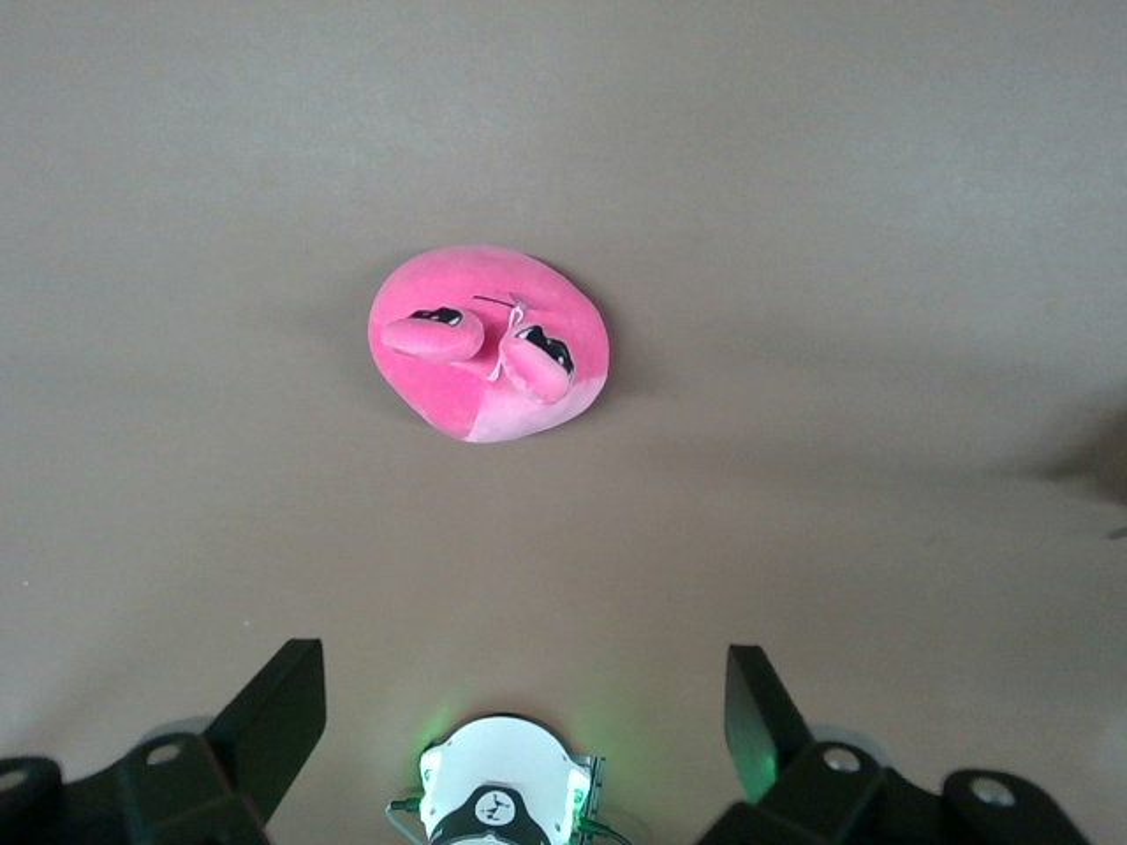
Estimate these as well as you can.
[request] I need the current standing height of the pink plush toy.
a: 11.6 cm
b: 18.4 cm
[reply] b: 18.4 cm
